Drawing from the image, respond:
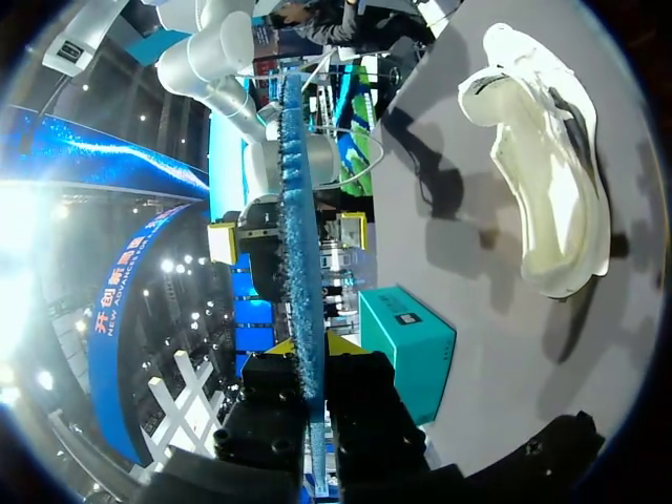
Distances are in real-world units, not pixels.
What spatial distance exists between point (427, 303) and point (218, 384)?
6.622 m

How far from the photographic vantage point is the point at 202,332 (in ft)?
15.901

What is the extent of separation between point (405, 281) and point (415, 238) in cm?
15.9

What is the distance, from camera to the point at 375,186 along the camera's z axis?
92.3cm

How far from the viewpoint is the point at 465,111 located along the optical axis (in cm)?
10.8

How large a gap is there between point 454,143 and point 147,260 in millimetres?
4991

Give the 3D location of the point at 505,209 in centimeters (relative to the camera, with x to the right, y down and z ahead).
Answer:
(25.4, -6.0, 24.2)

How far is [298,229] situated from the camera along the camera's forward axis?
6.2 centimetres

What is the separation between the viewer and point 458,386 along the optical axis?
34.9cm

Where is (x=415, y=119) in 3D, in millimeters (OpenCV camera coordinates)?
(218, -336, 461)

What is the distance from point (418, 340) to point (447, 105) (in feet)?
1.532

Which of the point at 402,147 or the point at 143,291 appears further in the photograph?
the point at 143,291

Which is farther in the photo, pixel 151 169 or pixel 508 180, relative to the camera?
pixel 151 169

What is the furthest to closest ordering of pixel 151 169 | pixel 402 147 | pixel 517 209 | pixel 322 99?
pixel 151 169
pixel 322 99
pixel 402 147
pixel 517 209

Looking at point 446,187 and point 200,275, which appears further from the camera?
point 200,275

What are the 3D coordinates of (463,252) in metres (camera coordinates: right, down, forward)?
(0.252, 0.002, 0.363)

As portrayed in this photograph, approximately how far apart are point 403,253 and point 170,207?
522.4 cm

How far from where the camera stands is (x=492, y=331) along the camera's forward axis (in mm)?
273

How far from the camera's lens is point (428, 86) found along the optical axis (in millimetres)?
355

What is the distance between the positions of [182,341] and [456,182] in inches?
223.76

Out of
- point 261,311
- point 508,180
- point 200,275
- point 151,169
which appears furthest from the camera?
point 261,311

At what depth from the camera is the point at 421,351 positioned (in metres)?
0.381

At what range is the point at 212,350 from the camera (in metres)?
5.041
